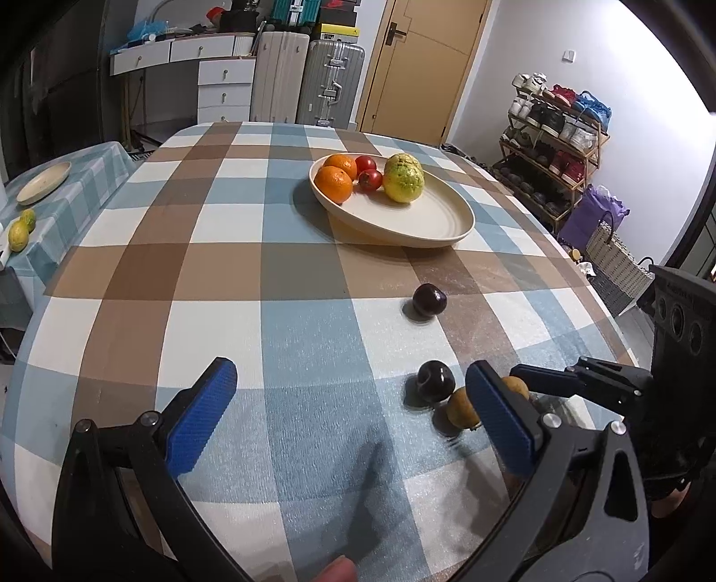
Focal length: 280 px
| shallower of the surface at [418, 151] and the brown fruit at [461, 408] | The brown fruit at [461, 408]. |
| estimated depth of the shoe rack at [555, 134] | 111 cm. |
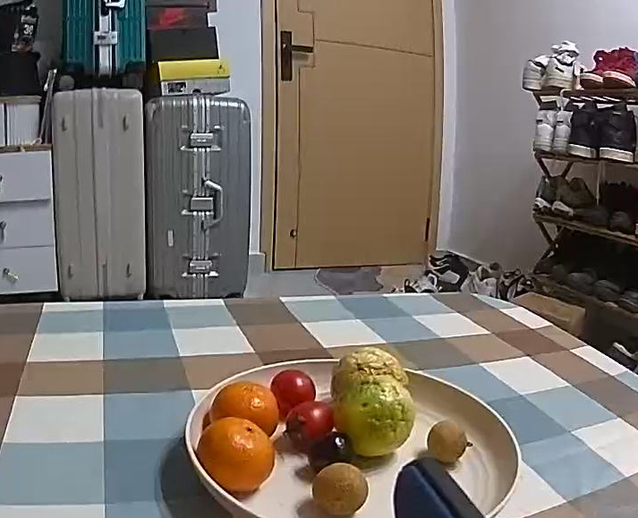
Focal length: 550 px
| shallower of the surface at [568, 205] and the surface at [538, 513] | The surface at [538, 513]. |
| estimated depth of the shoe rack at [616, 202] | 164 cm. |
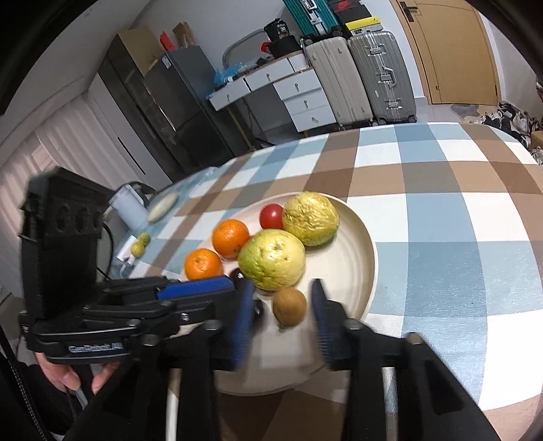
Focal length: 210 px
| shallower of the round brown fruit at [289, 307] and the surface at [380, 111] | The round brown fruit at [289, 307]. |
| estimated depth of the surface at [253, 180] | 37 cm. |
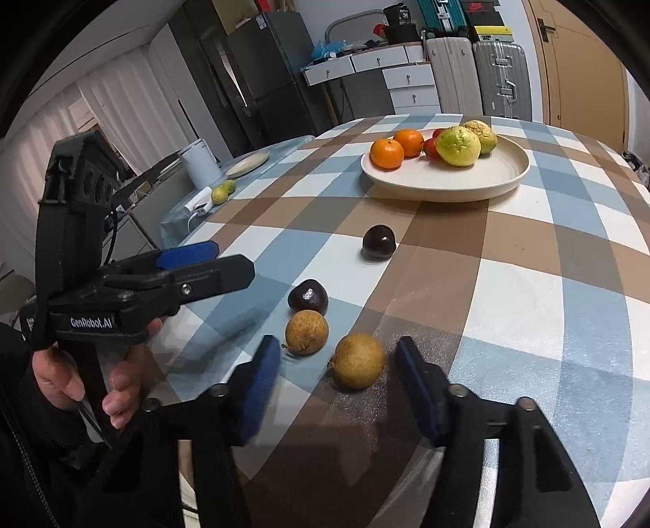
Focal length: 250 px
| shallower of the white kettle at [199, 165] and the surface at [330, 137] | The surface at [330, 137]. |
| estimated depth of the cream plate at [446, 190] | 18 cm. |
